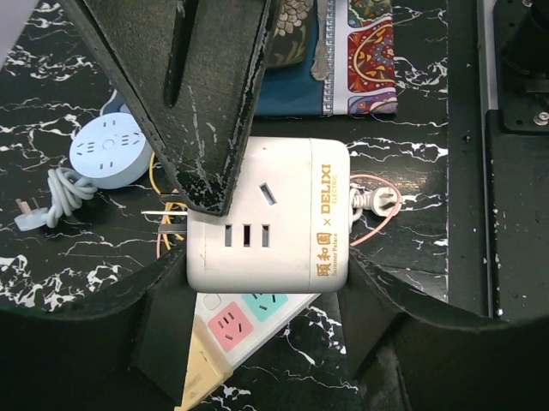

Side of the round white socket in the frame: left.
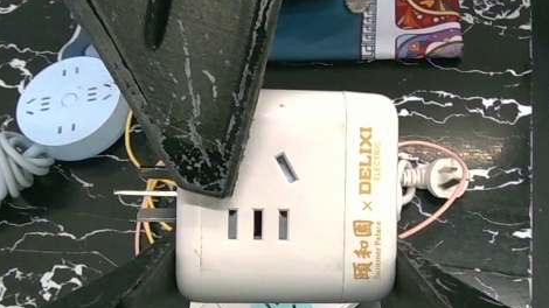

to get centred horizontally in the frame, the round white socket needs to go right.
